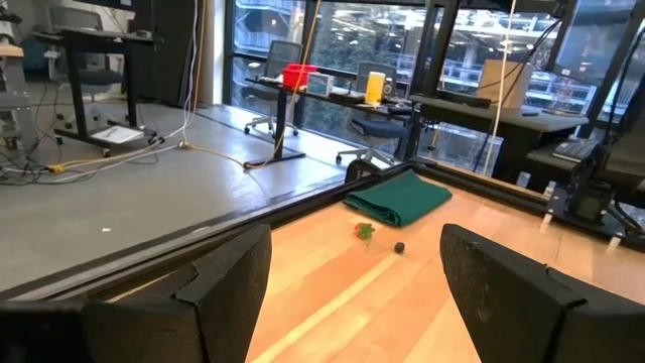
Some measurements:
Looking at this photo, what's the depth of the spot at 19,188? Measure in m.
Depth: 2.055 metres.

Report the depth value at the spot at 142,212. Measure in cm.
The camera is 201.5 centimetres from the spot at 142,212.

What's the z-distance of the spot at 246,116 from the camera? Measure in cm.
Looks like 455.8 centimetres.

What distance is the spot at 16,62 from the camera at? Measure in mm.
Approximately 2302 millimetres.

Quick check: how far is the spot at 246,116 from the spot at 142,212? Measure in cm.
I get 278.0 centimetres.

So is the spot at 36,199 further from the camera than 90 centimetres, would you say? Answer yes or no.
yes

